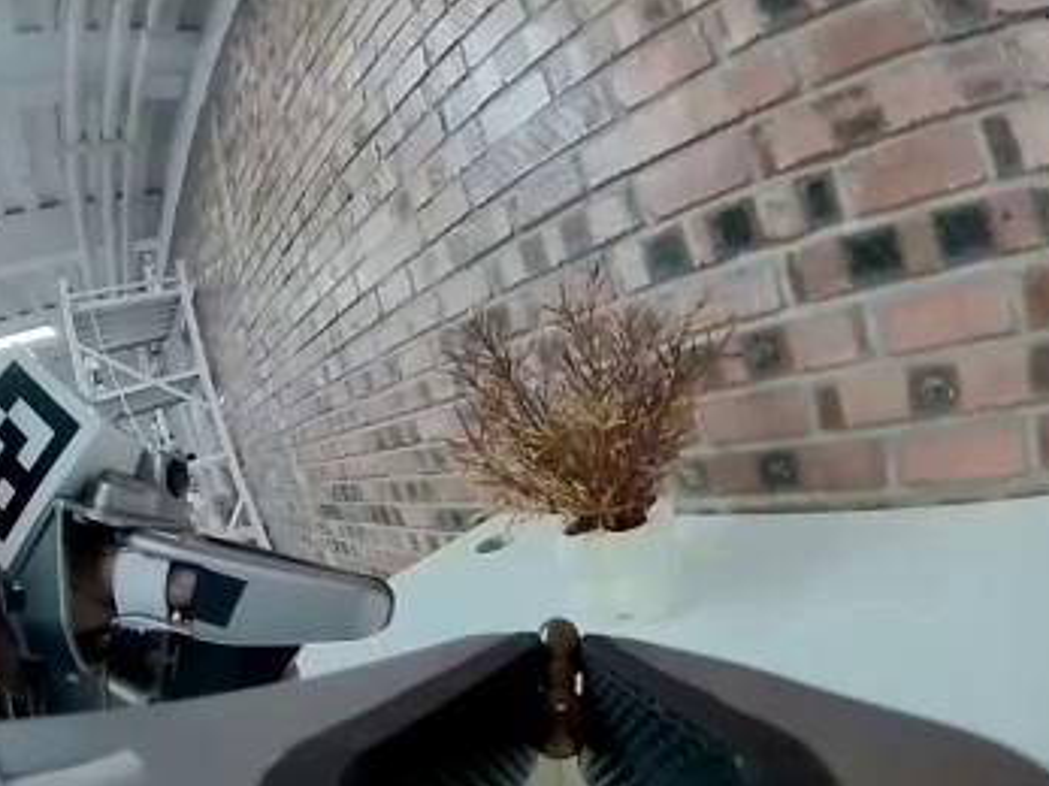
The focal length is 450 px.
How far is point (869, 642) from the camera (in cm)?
23.7
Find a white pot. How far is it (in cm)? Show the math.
Pixel: (618, 572)
Endpoints: (563, 559), (675, 559)
Apparent size = 675 - 563 = 112 px
Physical size ~ 8.8 cm
Depth = focal length * physical size / apparent size = 450 * 8.8 / 112 = 35.4 cm
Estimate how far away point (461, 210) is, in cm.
60.3
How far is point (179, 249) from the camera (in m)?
1.969
